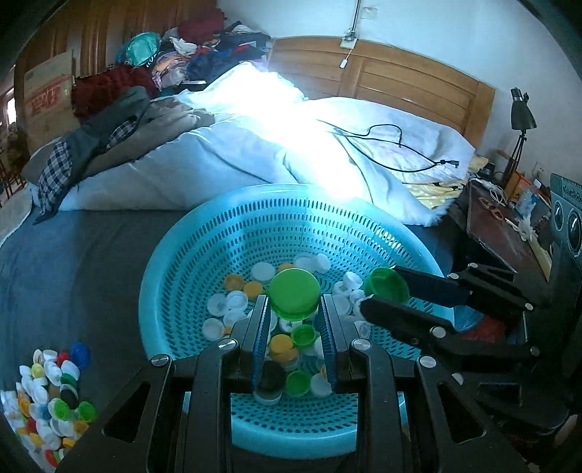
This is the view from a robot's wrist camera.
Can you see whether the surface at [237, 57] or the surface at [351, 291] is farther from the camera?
The surface at [237, 57]
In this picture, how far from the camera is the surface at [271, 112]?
~65.2 centimetres
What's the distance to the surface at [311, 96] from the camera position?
~111.3 centimetres
